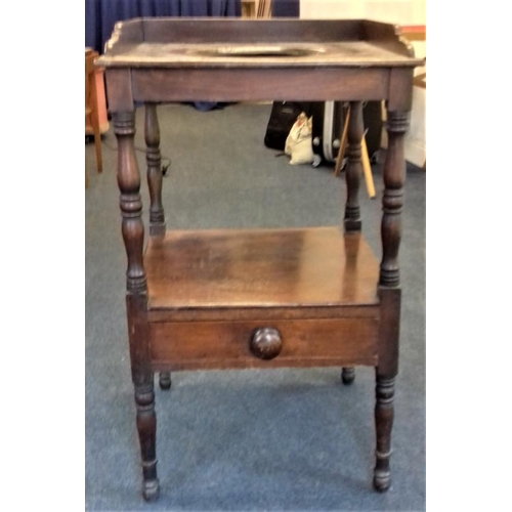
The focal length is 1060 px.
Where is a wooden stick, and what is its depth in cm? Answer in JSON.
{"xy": [342, 144], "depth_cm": 366.5}
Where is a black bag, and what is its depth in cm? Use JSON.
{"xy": [335, 127], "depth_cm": 375.0}
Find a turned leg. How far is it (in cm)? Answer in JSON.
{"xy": [135, 295], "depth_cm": 199.1}
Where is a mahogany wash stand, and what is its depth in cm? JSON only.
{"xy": [260, 264], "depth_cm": 213.4}
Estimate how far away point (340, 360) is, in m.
2.032
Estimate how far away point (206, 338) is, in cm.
201.7
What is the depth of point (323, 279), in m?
2.084
